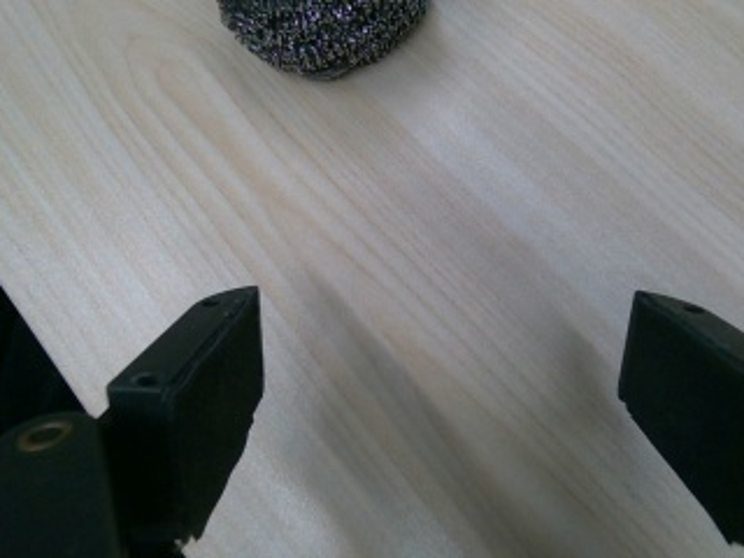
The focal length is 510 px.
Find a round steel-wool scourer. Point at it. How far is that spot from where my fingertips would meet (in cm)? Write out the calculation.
Where the fingertips would meet: at (432, 308), depth: about 11.2 cm
Round steel-wool scourer: at (315, 38), depth: about 12.0 cm
Ahead = object depth - fingertip depth = 12.0 - 11.2 = 0.8 cm
Right of the fingertips: about -2.7 cm
Down from the fingertips: about -6.4 cm
Distance = sqrt(ahead^2 + right^2 + down^2) = sqrt(0.8^2 + (-2.7)^2 + (-6.4)^2) = 7.0 cm
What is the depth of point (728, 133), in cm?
12.4
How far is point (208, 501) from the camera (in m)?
0.071
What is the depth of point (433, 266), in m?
0.125
